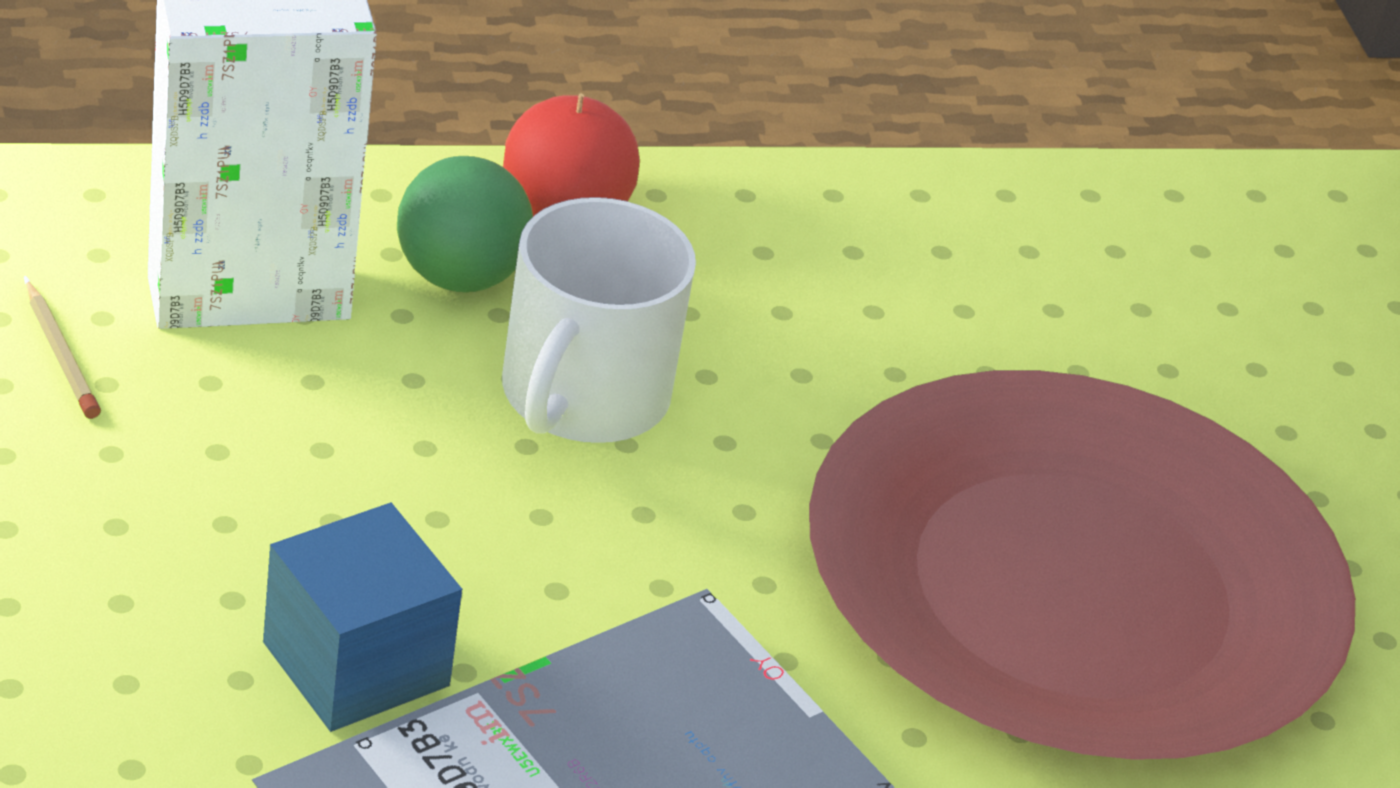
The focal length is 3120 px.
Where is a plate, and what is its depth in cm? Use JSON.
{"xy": [1082, 564], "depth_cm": 144.3}
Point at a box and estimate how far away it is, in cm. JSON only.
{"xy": [258, 159], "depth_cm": 142.8}
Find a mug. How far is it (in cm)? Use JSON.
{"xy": [593, 345], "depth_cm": 142.6}
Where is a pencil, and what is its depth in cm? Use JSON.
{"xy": [63, 353], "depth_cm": 144.7}
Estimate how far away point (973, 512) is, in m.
1.459
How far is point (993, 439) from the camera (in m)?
1.491
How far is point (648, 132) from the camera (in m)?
3.140
